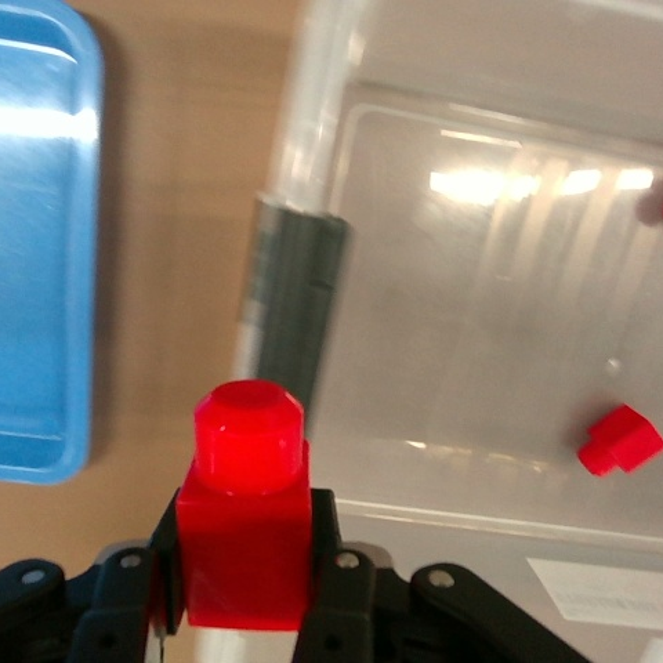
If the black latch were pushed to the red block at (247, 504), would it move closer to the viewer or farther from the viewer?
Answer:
Closer.
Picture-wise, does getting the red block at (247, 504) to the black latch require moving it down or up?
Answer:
Up.
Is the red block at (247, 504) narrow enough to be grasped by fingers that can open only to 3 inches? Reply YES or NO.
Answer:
YES.
